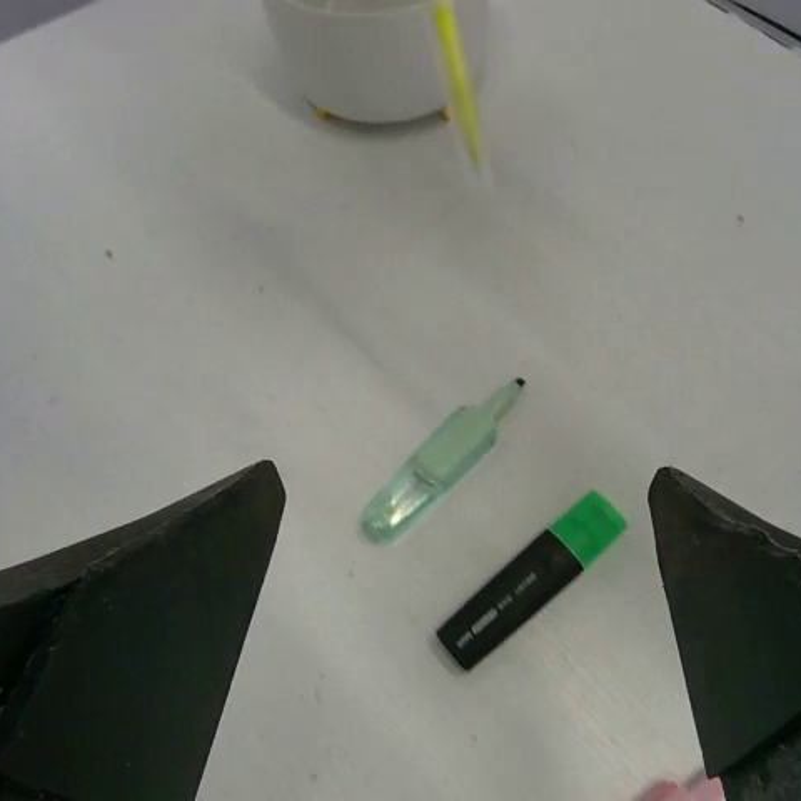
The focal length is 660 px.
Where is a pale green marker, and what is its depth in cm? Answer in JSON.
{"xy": [459, 443], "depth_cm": 34.3}
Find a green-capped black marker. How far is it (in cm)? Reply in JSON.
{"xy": [563, 551], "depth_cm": 31.5}
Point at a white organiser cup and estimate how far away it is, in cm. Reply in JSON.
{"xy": [359, 57], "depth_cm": 39.5}
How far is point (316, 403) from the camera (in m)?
0.367
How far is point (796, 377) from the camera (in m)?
0.374
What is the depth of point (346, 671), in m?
0.304
